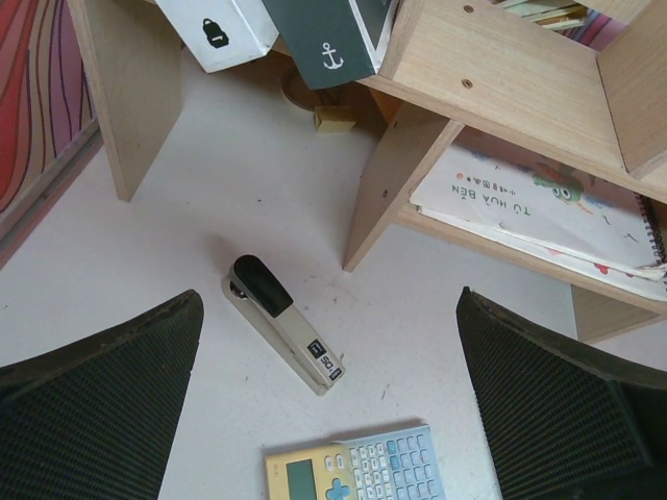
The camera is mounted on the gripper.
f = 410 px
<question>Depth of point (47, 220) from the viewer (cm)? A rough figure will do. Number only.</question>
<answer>40</answer>
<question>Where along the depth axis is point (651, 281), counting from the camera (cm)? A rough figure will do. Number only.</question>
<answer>41</answer>
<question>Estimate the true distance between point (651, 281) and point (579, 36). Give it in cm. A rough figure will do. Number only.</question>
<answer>25</answer>
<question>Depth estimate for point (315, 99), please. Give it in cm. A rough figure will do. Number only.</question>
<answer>58</answer>
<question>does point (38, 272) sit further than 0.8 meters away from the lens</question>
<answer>No</answer>
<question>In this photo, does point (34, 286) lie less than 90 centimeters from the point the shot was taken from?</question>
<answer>Yes</answer>
